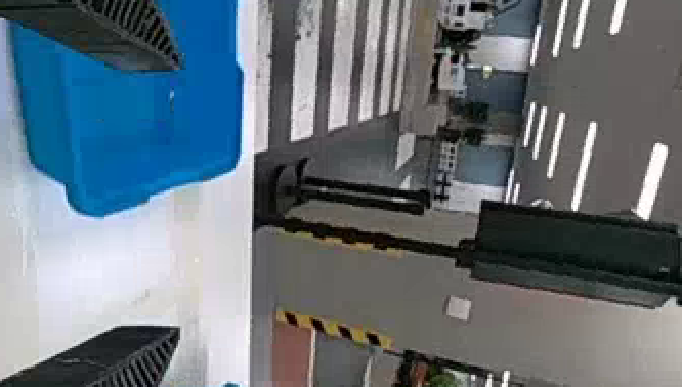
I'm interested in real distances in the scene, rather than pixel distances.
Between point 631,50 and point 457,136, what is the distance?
595.8 centimetres

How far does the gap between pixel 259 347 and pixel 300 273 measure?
532 mm

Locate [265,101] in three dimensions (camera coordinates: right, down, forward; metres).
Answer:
(-0.408, -0.496, 2.394)

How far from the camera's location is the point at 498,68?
405.88 inches

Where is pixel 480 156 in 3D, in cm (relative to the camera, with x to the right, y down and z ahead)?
(343.3, -90.9, 1093.1)

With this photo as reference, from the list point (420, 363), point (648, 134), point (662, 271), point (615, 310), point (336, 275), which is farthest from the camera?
point (420, 363)

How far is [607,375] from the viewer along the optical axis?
234.5 centimetres

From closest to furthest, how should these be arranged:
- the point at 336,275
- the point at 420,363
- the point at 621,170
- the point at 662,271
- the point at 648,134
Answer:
1. the point at 662,271
2. the point at 336,275
3. the point at 648,134
4. the point at 621,170
5. the point at 420,363

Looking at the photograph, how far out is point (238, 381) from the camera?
787mm

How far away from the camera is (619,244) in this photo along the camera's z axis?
5.338ft

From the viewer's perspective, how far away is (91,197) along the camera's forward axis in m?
0.33

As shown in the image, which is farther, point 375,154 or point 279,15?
point 375,154

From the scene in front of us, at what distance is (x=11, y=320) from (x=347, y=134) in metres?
3.71

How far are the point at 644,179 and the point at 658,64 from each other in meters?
1.11

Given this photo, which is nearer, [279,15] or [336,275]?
[279,15]

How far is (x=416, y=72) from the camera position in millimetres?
6931

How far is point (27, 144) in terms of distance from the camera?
34.9 cm

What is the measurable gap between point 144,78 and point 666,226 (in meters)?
1.84

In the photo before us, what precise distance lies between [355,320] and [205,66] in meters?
2.44

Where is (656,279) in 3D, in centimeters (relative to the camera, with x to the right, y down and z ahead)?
(112.5, 30.8, 155.9)

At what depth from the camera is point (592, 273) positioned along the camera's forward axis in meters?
1.59

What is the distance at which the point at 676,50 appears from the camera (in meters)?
3.81
